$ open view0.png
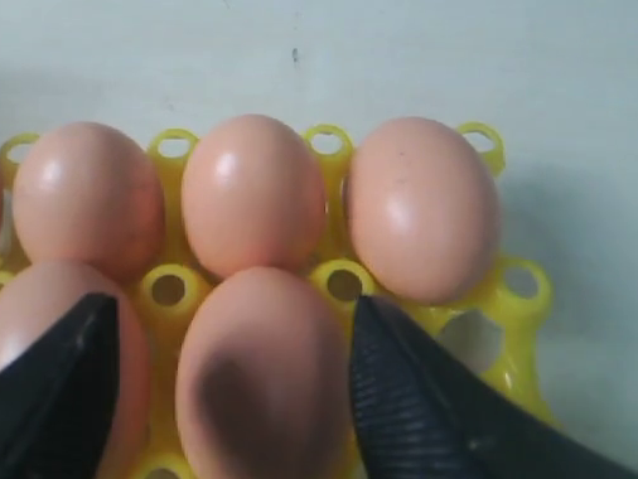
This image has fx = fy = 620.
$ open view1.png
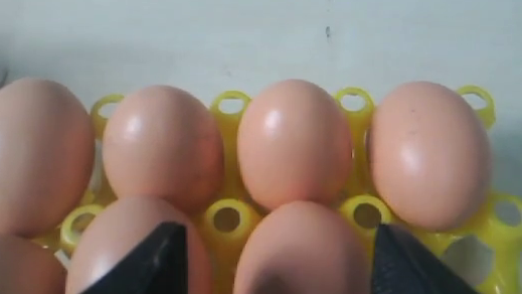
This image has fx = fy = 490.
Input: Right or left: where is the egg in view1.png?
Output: Right.
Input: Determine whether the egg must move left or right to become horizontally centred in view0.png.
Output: Left.
